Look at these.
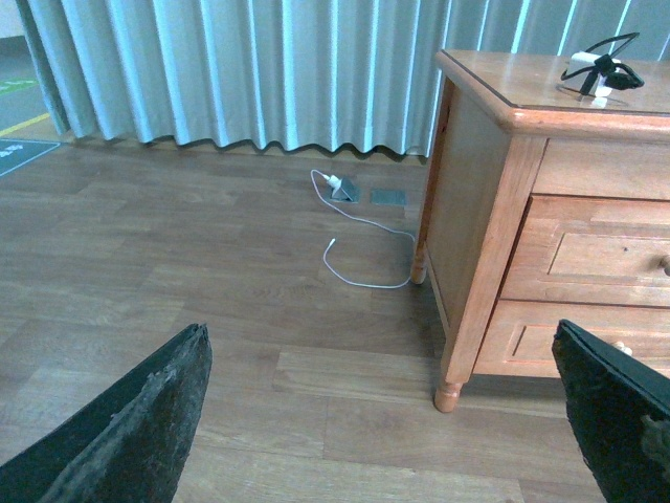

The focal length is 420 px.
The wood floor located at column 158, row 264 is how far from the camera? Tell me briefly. Somewhere near 1042 mm.
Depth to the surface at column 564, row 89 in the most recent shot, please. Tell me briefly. It's about 475 mm away.
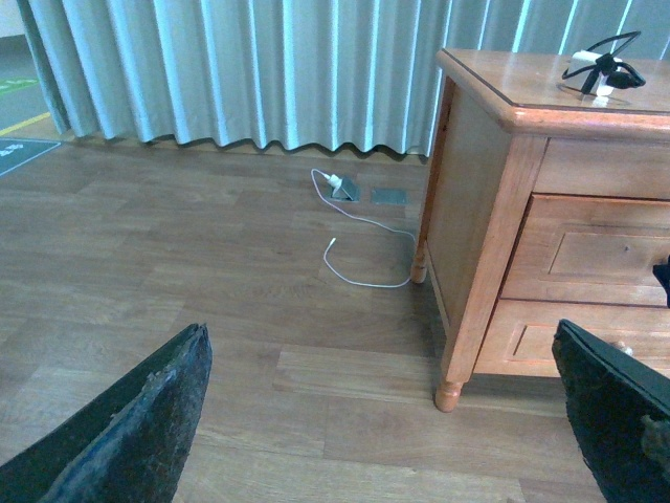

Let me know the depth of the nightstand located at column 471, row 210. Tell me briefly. Roughly 556 mm from the viewpoint.
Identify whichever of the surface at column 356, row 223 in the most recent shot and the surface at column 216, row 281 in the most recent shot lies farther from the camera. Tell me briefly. That's the surface at column 356, row 223 in the most recent shot.
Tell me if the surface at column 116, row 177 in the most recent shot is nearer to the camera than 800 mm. no
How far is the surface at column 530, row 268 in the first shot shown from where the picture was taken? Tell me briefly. Its depth is about 514 mm.
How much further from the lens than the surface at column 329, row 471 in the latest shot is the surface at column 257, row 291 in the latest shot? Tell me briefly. About 345 mm.
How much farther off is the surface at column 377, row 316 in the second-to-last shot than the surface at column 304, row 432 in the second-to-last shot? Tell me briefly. Roughly 239 mm farther from the camera.
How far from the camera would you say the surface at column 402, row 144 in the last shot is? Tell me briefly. Close to 1635 mm.
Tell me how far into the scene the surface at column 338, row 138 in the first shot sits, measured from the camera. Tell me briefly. About 1646 mm from the camera.
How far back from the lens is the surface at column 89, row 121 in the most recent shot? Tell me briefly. 1666 mm, roughly.
